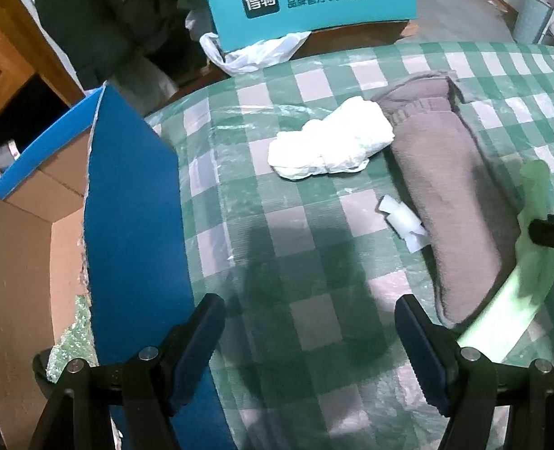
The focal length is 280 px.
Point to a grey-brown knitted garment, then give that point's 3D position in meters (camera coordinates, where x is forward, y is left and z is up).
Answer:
[441,199], at (0.162, -0.110, 0.017)

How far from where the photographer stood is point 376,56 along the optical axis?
0.240m

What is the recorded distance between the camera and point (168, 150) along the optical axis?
231mm

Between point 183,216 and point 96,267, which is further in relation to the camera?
point 183,216

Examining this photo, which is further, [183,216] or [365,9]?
[365,9]

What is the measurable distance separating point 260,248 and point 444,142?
6.21 inches

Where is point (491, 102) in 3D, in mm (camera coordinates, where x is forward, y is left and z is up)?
(217, -236, 140)

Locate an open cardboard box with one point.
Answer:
(39,235)

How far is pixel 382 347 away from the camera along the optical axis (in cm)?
17.1

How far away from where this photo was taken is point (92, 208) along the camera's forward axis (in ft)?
0.383

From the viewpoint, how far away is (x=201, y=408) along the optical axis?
0.148 metres

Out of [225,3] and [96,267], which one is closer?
[96,267]

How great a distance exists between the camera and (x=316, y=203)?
21.3 centimetres

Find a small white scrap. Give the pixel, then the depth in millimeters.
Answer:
[403,224], 189 millimeters

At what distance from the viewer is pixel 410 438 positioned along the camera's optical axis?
0.136 metres

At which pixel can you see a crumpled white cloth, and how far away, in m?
[333,140], 0.183 m

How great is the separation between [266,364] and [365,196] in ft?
0.485

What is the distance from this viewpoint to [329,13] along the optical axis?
0.336 meters

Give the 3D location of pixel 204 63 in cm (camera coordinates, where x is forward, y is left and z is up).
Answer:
(66.8, 21.5, 45.1)

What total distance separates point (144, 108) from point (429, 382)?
0.771 metres

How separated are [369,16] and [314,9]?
3.82 inches
